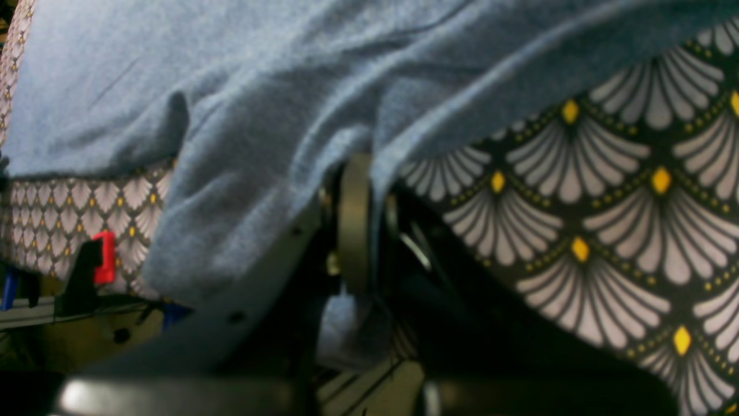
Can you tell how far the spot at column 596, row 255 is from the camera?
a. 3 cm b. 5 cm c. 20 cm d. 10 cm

d

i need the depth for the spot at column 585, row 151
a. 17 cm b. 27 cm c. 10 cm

c

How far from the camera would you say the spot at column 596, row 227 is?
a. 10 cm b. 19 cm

a

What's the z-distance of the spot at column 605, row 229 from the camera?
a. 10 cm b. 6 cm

a

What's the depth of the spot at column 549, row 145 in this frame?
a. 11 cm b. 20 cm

a

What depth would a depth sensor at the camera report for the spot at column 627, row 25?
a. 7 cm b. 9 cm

b

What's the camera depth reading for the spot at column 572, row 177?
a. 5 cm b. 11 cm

b

